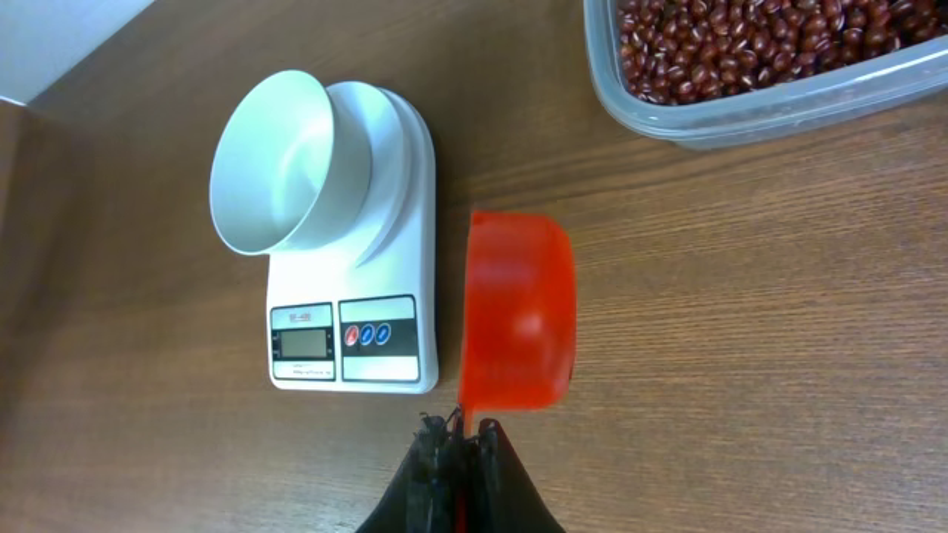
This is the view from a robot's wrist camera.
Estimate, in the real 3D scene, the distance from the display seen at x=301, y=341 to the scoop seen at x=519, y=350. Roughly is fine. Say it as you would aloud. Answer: Two hundred eighty-one millimetres.
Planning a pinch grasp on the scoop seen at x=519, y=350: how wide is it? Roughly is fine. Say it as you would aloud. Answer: Twenty-seven millimetres.
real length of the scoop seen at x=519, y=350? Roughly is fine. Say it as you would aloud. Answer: Fifty millimetres.
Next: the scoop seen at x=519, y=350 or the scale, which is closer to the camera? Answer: The scoop.
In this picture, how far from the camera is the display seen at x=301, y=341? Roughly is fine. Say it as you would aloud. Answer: Three hundred fifty-six millimetres.
